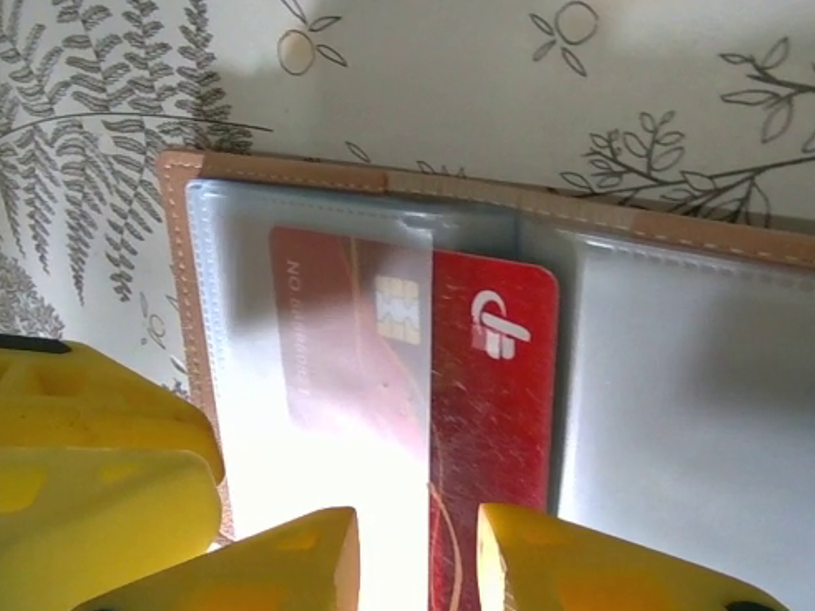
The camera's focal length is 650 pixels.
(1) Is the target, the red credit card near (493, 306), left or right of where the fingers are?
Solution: Right for the red credit card near (493, 306).
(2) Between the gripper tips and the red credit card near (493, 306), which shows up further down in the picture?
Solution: In the picture, the gripper tips appear further down.
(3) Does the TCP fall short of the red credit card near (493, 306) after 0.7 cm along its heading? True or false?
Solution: True
